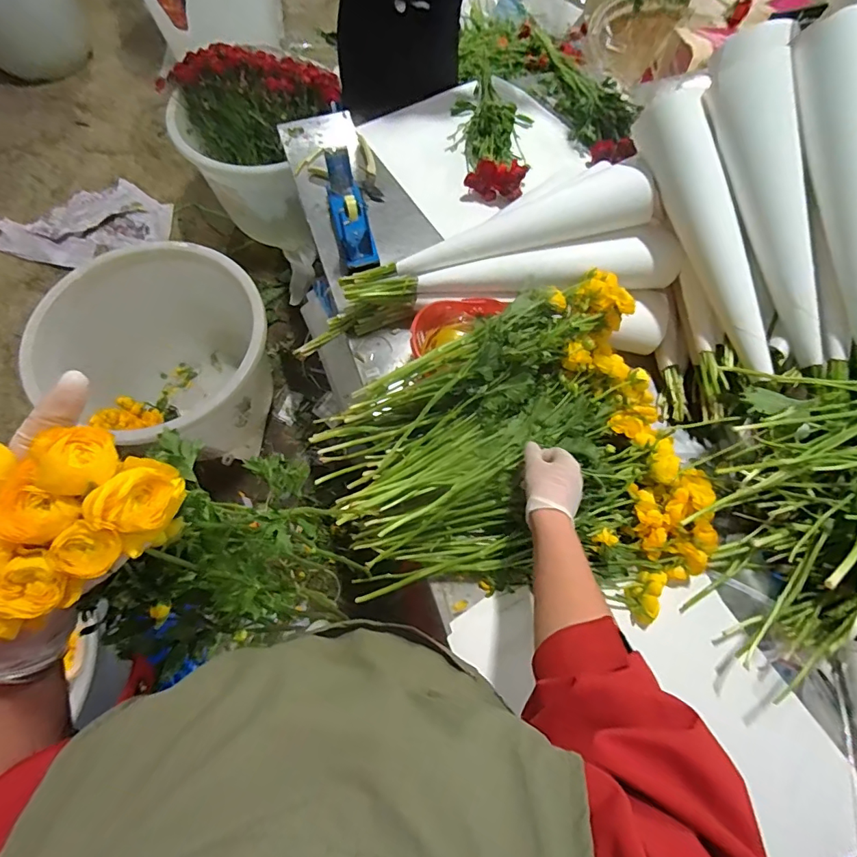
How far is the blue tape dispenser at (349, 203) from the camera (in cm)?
85.4
